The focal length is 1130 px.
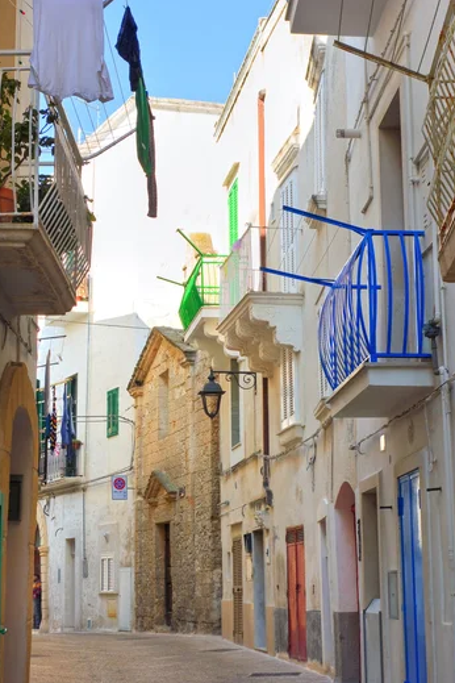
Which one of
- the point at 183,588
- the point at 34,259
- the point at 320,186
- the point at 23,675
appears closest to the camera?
the point at 34,259

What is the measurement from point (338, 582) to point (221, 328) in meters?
6.06

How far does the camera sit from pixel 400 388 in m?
8.79

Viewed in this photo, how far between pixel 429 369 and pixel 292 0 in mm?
3949

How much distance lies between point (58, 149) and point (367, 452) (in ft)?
16.3

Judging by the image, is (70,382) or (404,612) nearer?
(404,612)

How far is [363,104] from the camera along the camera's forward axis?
36.4 feet

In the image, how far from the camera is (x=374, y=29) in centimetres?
1081

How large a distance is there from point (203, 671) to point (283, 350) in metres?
5.27

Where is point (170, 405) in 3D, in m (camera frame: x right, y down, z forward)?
(-1.42, 1.60, 28.04)

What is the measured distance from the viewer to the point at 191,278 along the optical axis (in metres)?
23.0

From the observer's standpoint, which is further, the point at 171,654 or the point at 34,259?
the point at 171,654

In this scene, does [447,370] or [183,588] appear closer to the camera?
[447,370]

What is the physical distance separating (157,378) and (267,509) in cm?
997

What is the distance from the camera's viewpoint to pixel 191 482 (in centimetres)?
2584

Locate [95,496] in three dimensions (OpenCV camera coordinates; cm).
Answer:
(-389, 457, 3320)

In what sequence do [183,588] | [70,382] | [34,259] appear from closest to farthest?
[34,259], [183,588], [70,382]

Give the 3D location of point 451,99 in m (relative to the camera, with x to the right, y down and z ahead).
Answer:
(1.30, -1.40, 6.54)

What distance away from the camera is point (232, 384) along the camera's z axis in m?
23.4

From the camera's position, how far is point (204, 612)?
2416cm

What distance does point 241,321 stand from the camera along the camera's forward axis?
18159mm

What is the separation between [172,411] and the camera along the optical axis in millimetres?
27743

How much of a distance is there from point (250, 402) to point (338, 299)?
1120 cm
